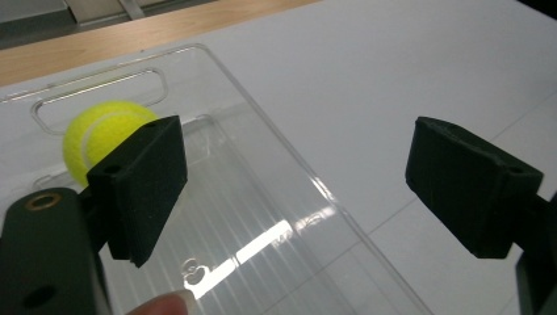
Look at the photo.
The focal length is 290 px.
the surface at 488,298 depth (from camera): 20.0cm
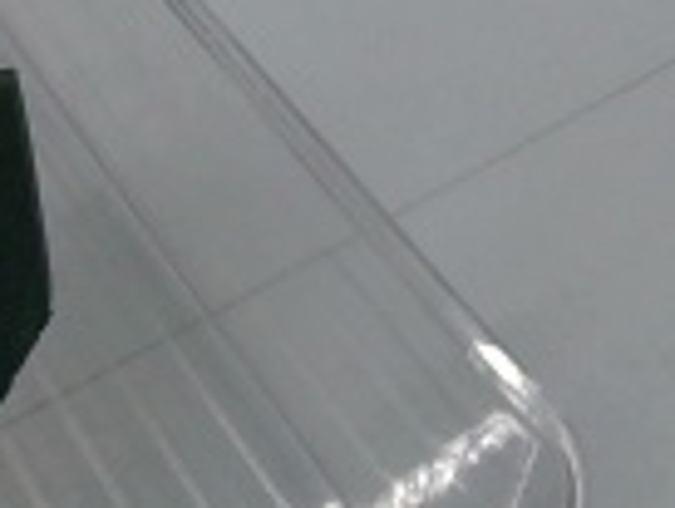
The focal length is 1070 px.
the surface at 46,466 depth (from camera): 17.4cm
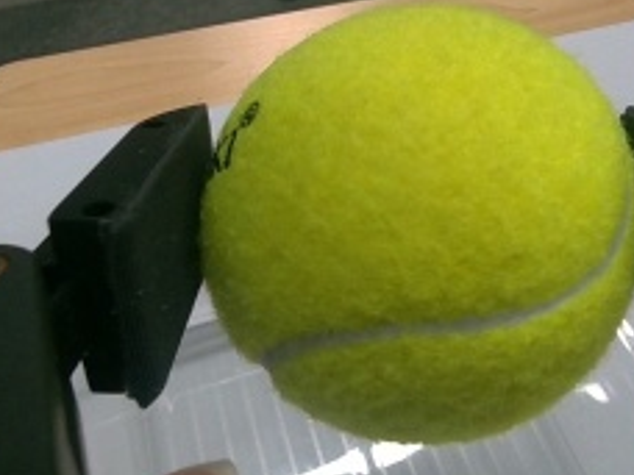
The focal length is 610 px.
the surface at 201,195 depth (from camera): 10.4cm
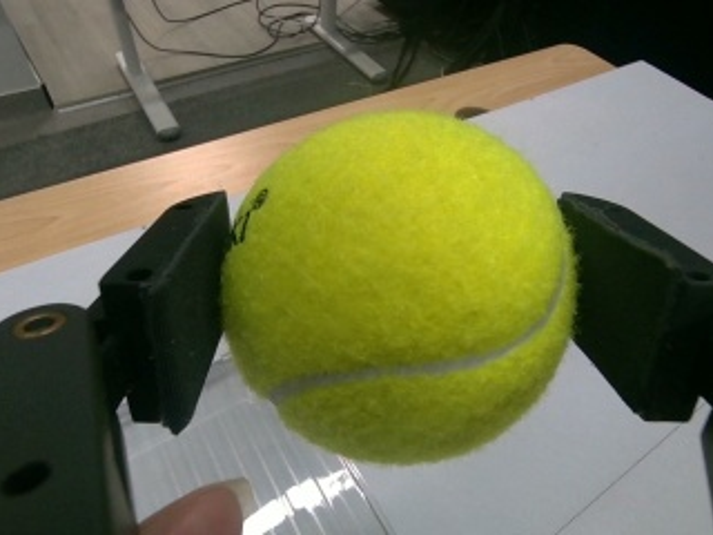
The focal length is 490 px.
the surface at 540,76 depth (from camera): 58.5cm
